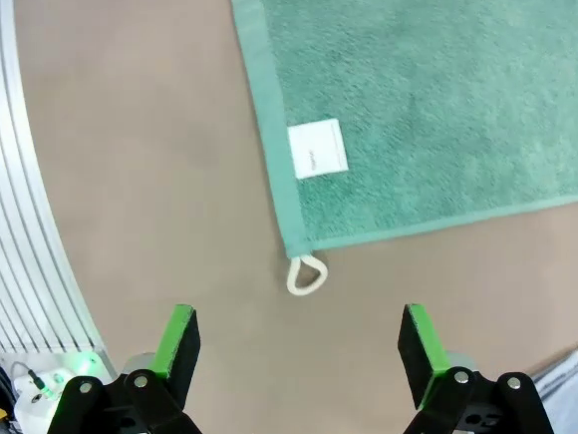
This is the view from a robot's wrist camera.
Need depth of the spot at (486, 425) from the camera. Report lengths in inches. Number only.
3.3
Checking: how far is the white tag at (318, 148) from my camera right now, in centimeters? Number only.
22.2
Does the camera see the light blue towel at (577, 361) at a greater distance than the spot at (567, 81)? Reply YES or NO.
YES
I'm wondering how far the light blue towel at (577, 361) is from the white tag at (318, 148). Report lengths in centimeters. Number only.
36.2
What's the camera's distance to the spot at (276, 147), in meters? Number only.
0.222
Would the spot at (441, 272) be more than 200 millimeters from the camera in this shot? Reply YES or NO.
YES
